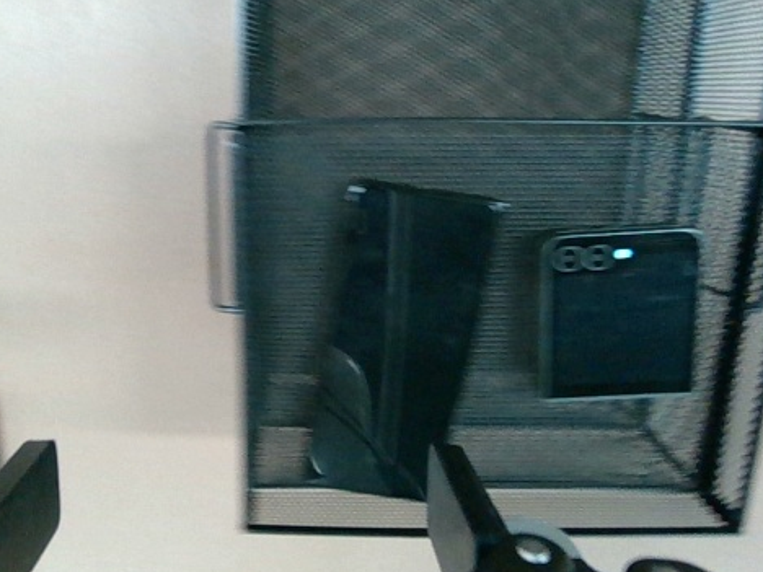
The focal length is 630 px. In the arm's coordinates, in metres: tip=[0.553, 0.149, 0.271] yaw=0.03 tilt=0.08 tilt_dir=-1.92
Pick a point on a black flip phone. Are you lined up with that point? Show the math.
Black flip phone: pixel (618, 289)
Spot straight below the gripper: (283, 242)
Offset right in the picture ≈ 0.159 m
Offset up in the picture ≈ 0.006 m (as if seen from straight overhead; perspective puts the point's pixel below the landing spot)
Picture right, in the arm's axes = (cos(yaw), sin(yaw)) = (cos(0.03), sin(0.03)) = (1.000, 0.030)
Picture up, in the arm's axes = (-sin(yaw), cos(yaw)) = (-0.030, 1.000)
Move = offset right × picture right + offset up × picture up = 0.159 × (1.000, 0.030) + 0.006 × (-0.030, 1.000) = (0.159, 0.011) m
New position = tip + move = (0.553, 0.149) + (0.159, 0.011) = (0.712, 0.160) m
Distance to move = √(0.159² + 0.011²) = 0.159 m
Lined up (within 0.02 m)? 0.159 ≥ 0.02, so no
